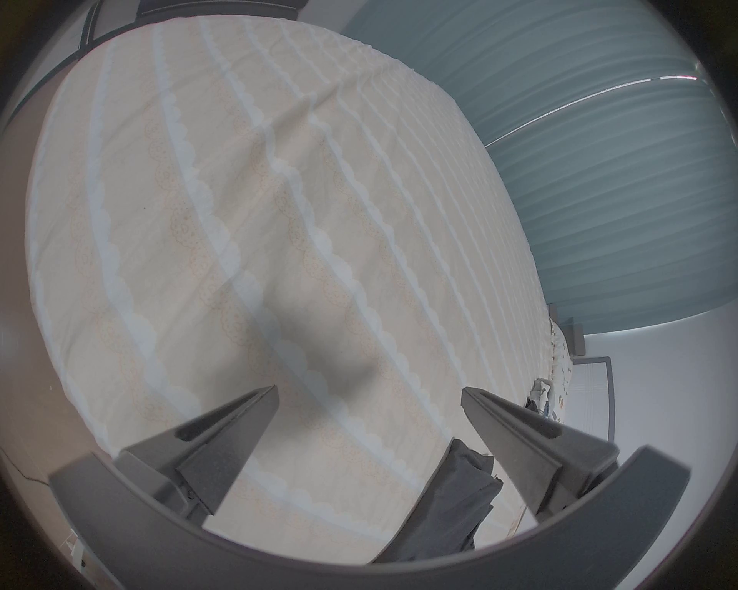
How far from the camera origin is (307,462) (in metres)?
0.121

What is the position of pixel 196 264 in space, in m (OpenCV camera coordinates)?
(-0.108, -0.019, 0.102)

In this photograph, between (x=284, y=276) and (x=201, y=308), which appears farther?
(x=284, y=276)

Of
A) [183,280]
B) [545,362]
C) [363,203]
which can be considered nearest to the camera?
[183,280]

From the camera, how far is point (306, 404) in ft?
0.432

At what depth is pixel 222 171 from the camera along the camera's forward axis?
11.6 cm

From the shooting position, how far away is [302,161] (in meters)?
0.161

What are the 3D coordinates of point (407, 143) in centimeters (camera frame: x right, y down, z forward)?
(6.7, -25.6, 28.5)

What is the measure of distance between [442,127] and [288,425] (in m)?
0.697

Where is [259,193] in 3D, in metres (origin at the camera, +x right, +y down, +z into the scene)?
(-0.085, -0.080, 0.134)

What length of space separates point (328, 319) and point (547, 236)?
64.95 inches

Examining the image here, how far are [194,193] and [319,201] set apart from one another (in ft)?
0.336

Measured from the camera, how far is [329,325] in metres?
0.155

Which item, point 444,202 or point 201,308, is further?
point 444,202

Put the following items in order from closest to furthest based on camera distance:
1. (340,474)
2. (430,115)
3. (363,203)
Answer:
(340,474) < (363,203) < (430,115)

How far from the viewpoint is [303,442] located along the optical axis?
0.403 feet

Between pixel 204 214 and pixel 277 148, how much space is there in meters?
0.093

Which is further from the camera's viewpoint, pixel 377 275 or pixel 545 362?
pixel 545 362

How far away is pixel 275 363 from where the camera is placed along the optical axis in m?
0.124

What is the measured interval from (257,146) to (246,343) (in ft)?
0.534

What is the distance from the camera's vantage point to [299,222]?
152 millimetres

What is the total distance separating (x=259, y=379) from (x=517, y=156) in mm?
1632

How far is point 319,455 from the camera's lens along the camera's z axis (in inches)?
5.03
